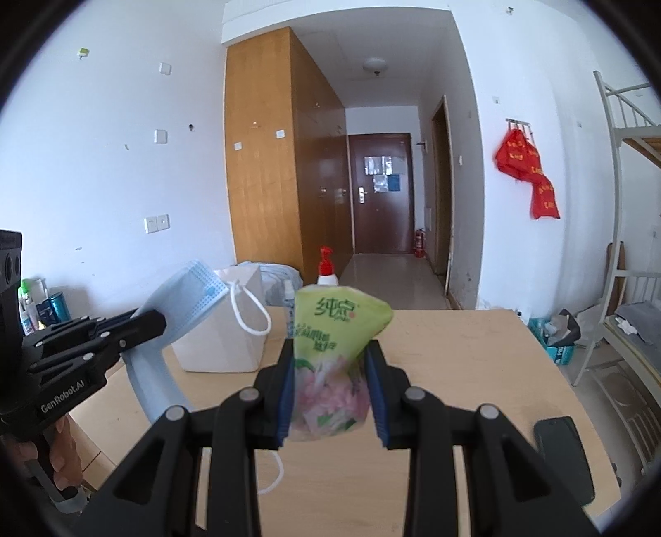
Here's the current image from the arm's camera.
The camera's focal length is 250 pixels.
**Distance from camera to point (514, 286): does it exceed 70 cm? (yes/no)**
yes

**Find the distance between point (371, 468) and point (466, 131). In cm, please. Tell me briefly.**
204 cm or so.

**whether point (362, 239) is farther from the viewer than the green pouch at pixel (333, 359)
(yes/no)**
yes

**For this image, determine the depth of point (466, 131). In cm, please. Tell me briefly.**
About 144 cm from the camera.

**Of point (359, 331) and point (292, 80), is the latter farther from the camera? (yes/no)**
yes

**Estimate how far from the lens point (424, 243) is. In cm, please. Tell me briefly.**
Looks like 380 cm.

**What's the depth to point (371, 468)? In cm, please. Tell me briefly.**
Point (371, 468) sits about 24 cm away.

